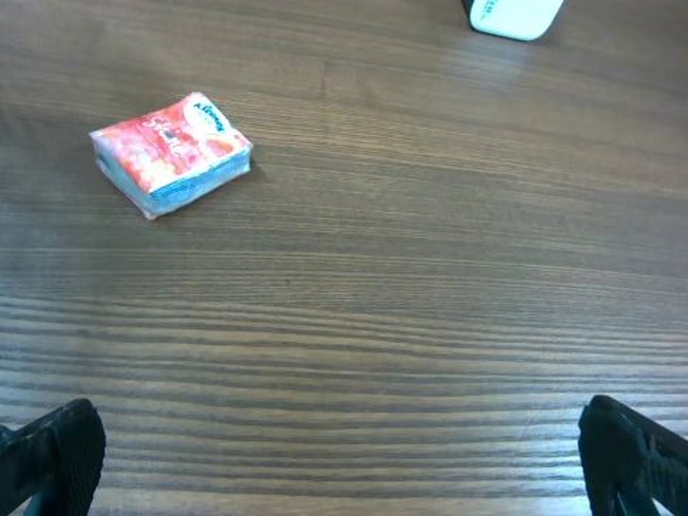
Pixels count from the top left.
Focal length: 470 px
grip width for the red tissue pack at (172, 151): 7.6 cm.
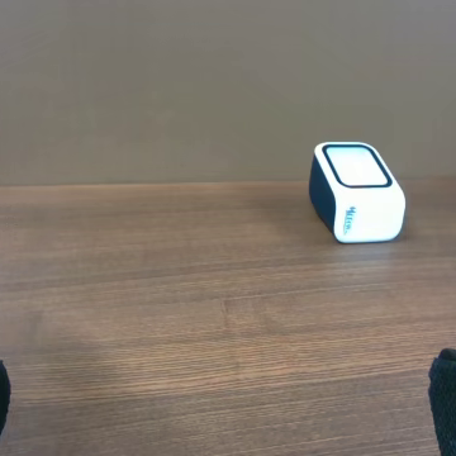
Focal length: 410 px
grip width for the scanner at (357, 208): 11.7 cm.
